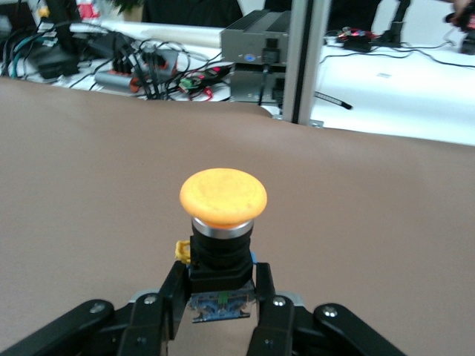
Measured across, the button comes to 0.037 m.
